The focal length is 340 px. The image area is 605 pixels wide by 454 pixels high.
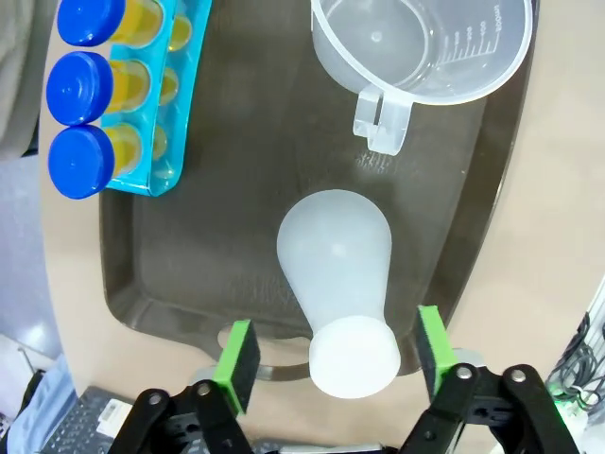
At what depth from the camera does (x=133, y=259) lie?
0.891 feet

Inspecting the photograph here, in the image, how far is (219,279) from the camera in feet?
0.910

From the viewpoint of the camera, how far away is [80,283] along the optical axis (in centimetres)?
28.6

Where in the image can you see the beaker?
(421, 52)

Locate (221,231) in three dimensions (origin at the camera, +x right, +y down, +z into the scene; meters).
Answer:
(-0.065, -0.001, 0.261)

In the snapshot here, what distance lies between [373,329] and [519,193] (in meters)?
0.208

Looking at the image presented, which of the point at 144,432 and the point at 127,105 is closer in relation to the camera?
the point at 144,432

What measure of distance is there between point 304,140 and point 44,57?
11.93 inches

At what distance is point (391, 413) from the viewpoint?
13.56 inches

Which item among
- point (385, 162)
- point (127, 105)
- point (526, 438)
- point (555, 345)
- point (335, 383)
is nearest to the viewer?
point (526, 438)

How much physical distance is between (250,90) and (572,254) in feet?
1.102

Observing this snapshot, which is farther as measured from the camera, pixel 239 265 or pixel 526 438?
pixel 239 265

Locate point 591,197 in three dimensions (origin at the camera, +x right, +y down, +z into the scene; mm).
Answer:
(280, -35, 251)

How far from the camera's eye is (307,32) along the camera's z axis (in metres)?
0.208

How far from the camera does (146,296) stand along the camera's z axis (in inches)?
11.23

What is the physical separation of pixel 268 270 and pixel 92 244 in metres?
0.166

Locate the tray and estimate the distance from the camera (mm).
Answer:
(235, 190), 249 mm

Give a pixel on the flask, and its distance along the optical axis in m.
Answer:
(336,261), 0.178 m

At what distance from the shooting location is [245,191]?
9.83 inches

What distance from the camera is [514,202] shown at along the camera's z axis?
10.03 inches
